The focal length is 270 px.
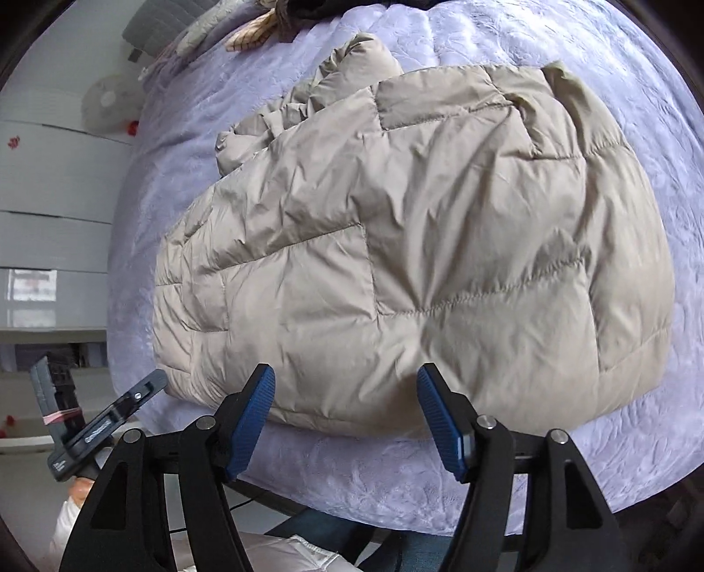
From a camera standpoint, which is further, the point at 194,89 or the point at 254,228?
the point at 194,89

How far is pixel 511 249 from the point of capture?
121mm

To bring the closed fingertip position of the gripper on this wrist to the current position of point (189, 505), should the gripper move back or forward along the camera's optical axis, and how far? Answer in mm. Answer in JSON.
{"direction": "back", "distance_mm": 89}

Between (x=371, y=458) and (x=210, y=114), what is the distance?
0.63 meters

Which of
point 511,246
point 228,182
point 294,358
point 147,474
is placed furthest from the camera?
point 228,182

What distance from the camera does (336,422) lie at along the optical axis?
17.2 centimetres

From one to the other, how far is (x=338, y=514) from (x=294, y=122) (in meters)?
0.37

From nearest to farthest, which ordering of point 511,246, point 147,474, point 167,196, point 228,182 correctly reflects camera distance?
point 147,474 → point 511,246 → point 228,182 → point 167,196

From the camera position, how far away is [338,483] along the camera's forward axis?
0.568ft

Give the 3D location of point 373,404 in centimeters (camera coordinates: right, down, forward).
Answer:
(1.6, 6.3, 15.3)

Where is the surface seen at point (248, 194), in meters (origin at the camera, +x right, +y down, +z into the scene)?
(-0.087, -0.093, 0.217)

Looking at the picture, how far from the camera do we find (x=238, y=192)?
0.746ft

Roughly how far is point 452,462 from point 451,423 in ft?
0.04

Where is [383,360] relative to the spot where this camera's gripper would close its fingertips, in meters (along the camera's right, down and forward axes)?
(0.020, -0.001, 0.023)

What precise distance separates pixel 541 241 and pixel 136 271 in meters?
0.79

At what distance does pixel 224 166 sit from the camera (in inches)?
11.51

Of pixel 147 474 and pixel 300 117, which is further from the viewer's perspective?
pixel 300 117

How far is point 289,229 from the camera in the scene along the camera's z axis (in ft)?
0.65

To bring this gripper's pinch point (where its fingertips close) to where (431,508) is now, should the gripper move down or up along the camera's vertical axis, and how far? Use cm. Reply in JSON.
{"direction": "down", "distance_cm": 9.9}

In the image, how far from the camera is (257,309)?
21.3 cm

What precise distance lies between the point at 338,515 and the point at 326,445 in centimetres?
6.4

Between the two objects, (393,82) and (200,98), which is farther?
(200,98)

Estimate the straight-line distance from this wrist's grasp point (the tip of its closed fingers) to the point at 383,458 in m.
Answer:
0.08

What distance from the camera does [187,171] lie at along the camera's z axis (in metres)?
0.43

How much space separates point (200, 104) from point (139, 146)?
0.66 m

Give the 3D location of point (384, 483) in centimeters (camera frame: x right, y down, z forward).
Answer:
(2.6, 12.7, 15.4)

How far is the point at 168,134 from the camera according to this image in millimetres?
569
